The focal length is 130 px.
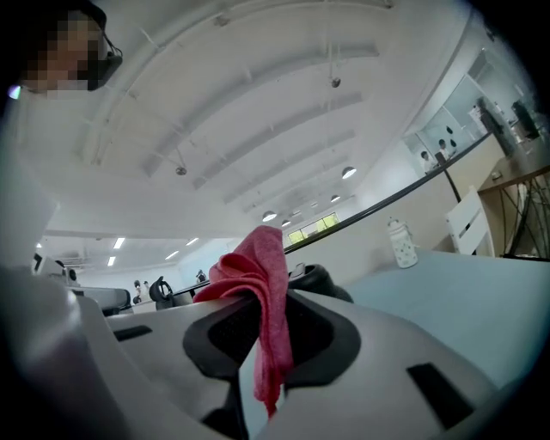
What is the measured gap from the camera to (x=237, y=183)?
4089mm

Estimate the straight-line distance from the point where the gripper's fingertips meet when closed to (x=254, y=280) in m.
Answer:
0.02

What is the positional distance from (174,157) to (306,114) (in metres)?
3.19

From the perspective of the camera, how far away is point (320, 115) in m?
2.61

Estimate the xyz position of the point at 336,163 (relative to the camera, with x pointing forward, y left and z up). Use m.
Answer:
(4.715, -2.564, 2.480)

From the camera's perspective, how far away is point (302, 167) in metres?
4.37

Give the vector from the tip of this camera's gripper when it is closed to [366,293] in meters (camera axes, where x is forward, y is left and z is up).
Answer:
(0.254, -0.328, -0.187)

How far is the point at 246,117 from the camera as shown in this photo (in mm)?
2208

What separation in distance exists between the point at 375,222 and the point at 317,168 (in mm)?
4891

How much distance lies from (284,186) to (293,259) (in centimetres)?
475.8

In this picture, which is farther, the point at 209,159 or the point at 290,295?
the point at 209,159

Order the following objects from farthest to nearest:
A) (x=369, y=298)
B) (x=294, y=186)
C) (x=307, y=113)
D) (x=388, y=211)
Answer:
(x=294, y=186)
(x=307, y=113)
(x=388, y=211)
(x=369, y=298)

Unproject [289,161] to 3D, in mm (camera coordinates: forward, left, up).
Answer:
(4039, -513, 2103)

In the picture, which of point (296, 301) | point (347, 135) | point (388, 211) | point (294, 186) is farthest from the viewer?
point (294, 186)

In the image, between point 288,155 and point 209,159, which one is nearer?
point 209,159

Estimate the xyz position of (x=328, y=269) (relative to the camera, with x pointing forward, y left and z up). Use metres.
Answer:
(0.533, -0.244, -0.201)

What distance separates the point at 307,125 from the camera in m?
2.95

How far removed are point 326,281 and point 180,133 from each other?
2.85 m

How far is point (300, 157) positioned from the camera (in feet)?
13.03

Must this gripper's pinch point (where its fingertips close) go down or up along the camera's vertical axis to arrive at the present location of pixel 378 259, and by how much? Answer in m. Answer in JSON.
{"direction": "down", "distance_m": 0.106}

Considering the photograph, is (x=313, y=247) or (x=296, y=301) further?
(x=313, y=247)

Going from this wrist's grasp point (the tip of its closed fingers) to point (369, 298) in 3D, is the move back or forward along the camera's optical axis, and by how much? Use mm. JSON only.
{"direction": "forward", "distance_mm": 218}

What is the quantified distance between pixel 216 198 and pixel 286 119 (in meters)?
3.27

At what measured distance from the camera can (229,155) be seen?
305.5 cm

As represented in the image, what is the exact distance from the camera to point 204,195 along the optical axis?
380.6 cm

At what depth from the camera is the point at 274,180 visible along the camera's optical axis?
4554 mm

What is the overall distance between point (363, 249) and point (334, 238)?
142mm
